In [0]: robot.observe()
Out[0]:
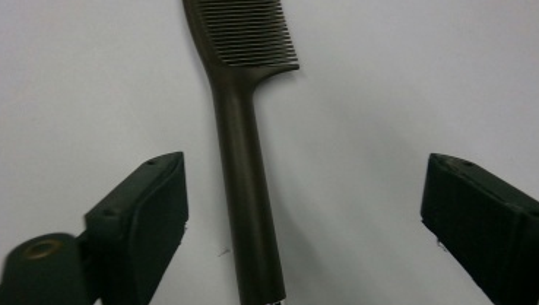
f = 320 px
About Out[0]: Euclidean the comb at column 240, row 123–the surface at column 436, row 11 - 13.1 centimetres
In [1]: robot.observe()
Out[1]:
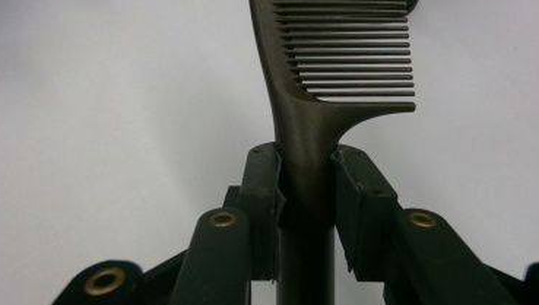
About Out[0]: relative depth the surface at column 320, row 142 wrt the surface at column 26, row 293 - 10.9 centimetres
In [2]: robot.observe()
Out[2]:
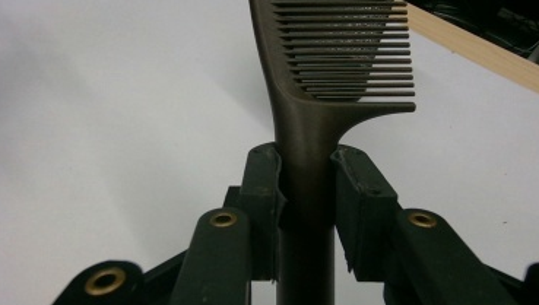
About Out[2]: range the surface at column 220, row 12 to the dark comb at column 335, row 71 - 32.9 centimetres
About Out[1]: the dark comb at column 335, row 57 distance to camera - 9.0 centimetres
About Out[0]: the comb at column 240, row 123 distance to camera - 14.3 centimetres
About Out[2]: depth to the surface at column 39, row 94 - 28.3 centimetres
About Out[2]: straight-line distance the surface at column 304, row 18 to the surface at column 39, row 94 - 28.5 centimetres
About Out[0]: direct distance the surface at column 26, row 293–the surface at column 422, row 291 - 14.9 centimetres
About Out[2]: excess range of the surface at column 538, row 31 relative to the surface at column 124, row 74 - 119.1 centimetres
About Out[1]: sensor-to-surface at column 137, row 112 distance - 20.7 centimetres
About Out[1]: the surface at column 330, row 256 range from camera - 9.2 centimetres
